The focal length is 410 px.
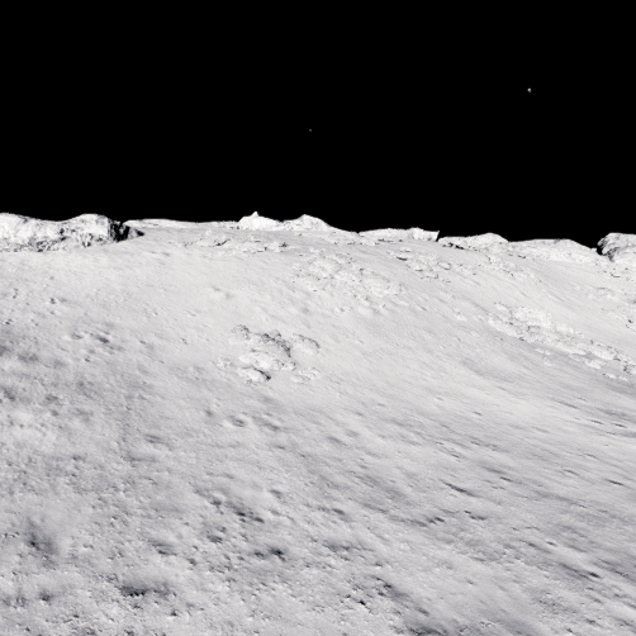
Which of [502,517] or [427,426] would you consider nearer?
[502,517]

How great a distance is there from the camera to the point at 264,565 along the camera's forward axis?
8.06 m

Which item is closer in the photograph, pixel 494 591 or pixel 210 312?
pixel 494 591

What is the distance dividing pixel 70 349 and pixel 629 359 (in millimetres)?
33500

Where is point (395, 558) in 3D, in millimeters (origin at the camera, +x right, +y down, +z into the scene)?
(1664, 5185, 8873)

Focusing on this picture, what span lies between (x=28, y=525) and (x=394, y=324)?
19.8m

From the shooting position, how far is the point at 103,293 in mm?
22058

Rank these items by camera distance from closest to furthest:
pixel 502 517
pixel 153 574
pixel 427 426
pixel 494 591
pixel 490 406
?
pixel 153 574
pixel 494 591
pixel 502 517
pixel 427 426
pixel 490 406

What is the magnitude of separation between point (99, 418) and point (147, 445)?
2040 millimetres

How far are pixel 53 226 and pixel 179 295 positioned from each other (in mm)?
13353

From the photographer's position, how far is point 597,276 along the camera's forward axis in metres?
49.0

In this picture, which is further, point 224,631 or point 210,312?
point 210,312

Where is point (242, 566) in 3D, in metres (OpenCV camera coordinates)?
(-1.50, 4.90, 7.93)

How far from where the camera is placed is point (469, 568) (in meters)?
8.96

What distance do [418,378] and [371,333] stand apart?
4324 millimetres

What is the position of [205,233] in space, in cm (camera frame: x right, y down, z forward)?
(-1045, -781, 3705)

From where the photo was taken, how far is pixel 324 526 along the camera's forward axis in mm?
9450

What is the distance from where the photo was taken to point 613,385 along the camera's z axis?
23.3 meters

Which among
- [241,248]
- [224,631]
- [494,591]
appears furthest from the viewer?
[241,248]

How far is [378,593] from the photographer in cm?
790

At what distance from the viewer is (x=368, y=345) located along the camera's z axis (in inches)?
851

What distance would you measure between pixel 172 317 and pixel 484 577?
17112 millimetres

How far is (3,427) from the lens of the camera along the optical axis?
35.2ft
